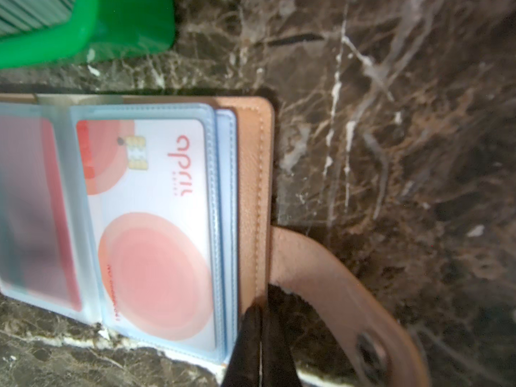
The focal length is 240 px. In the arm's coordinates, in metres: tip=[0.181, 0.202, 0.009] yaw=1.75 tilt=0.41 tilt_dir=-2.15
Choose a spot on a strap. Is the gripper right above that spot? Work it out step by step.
Strap: at (308, 271)
Where the gripper would land: (261, 311)
Gap right in the picture ≈ 0.017 m
Gap up in the picture ≈ 0.023 m
Picture right, in the arm's axes = (cos(yaw), sin(yaw)) = (cos(1.75), sin(1.75)) = (-0.178, 0.984)
Picture up, in the arm's axes = (-sin(yaw), cos(yaw)) = (-0.984, -0.178)
Move = gap right × picture right + gap up × picture up = 0.017 × (-0.178, 0.984) + 0.023 × (-0.984, -0.178) = (-0.026, 0.013) m
Goal = tip + move = (0.181, 0.202) + (-0.026, 0.013) = (0.155, 0.215) m
Length of the move = √((-0.026)² + 0.013²) = 0.029 m
Lined up (within 0.02 m)? 0.029 ≥ 0.02, so no
